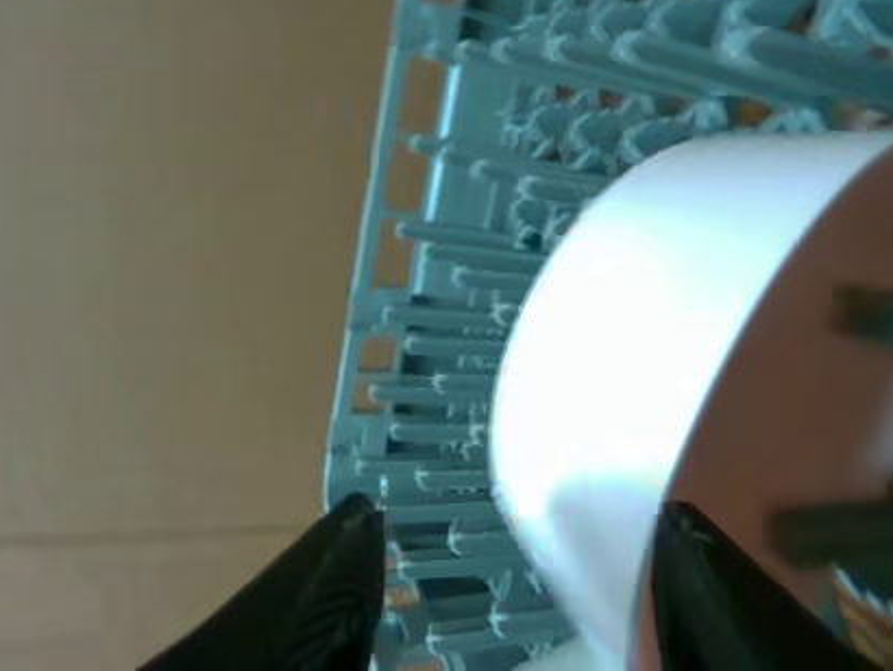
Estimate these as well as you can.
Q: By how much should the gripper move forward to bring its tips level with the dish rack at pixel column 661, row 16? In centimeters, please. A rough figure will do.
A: approximately 25cm
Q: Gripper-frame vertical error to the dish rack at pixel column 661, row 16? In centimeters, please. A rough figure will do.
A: up by 4cm
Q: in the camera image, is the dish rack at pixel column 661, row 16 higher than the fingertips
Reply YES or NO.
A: YES
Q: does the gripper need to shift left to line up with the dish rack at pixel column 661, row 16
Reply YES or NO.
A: NO
